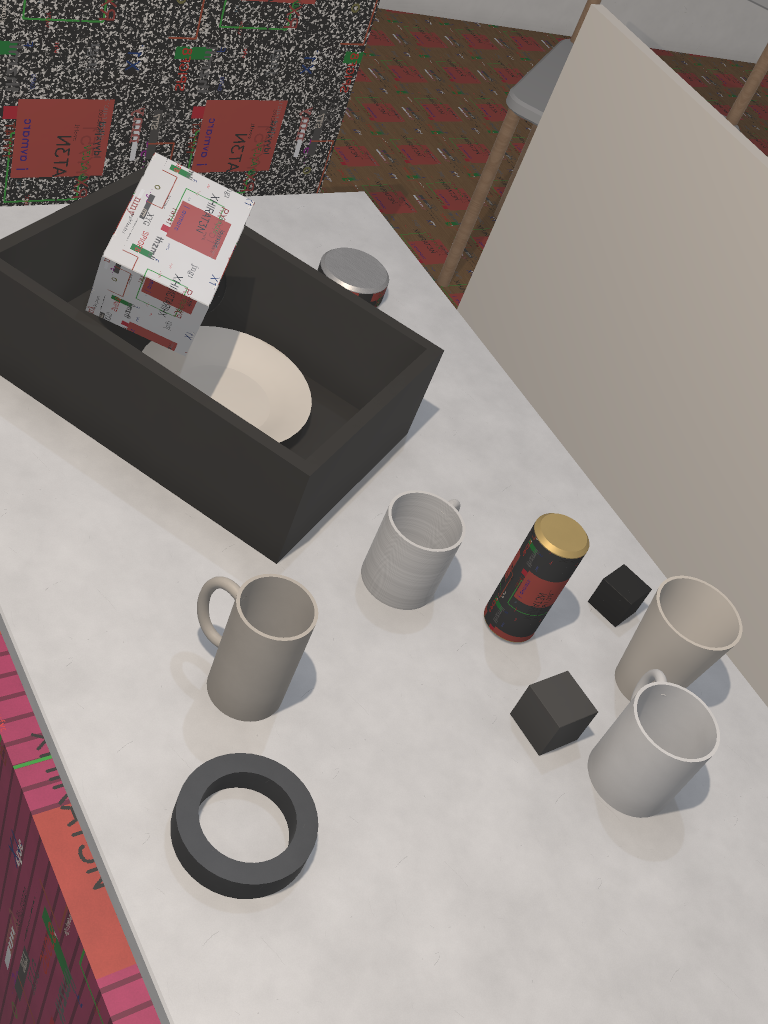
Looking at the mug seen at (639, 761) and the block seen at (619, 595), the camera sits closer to the mug.
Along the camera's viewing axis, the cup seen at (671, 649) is 108 centimeters out.
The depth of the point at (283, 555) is 114 centimeters.
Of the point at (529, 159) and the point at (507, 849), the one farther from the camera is the point at (529, 159).
